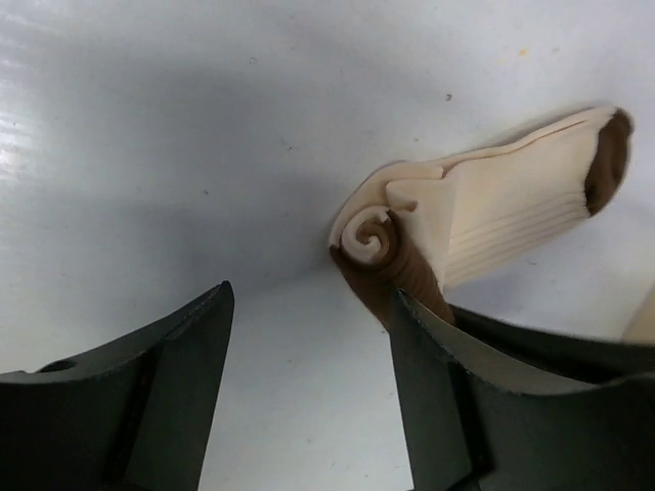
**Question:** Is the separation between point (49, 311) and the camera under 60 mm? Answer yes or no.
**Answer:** No

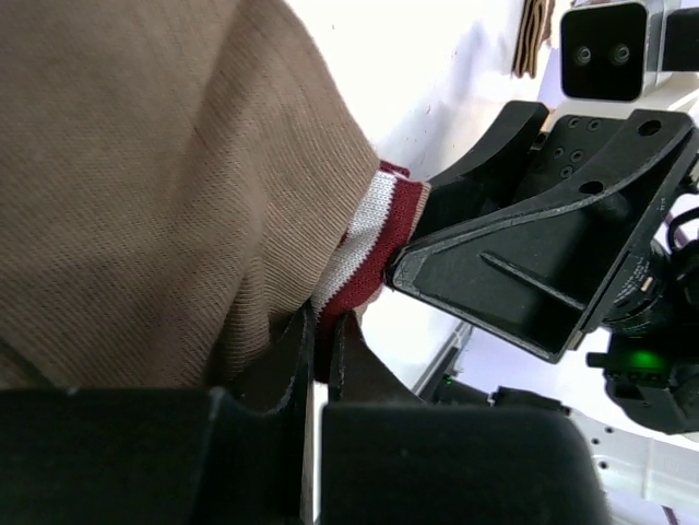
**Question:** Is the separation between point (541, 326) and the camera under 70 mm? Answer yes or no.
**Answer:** No

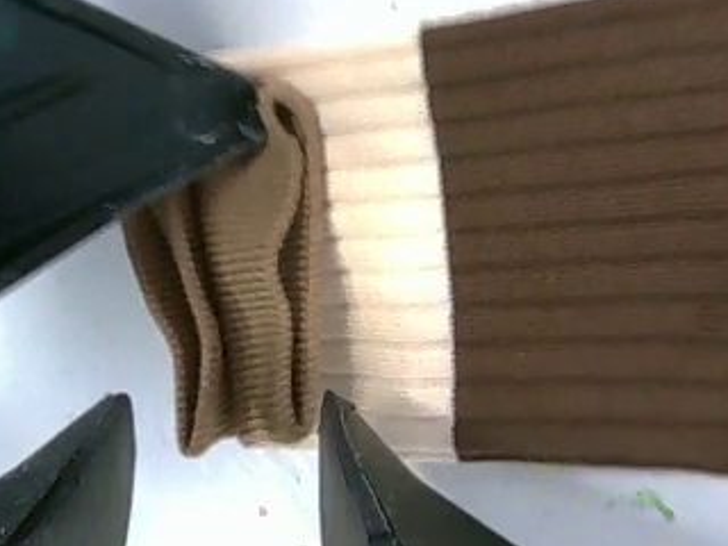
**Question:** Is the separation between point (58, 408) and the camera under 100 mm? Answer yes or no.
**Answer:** No

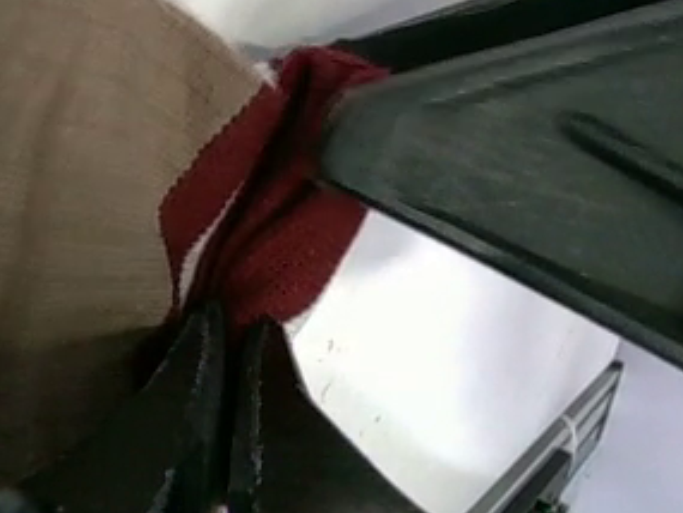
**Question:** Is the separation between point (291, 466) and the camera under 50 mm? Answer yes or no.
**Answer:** No

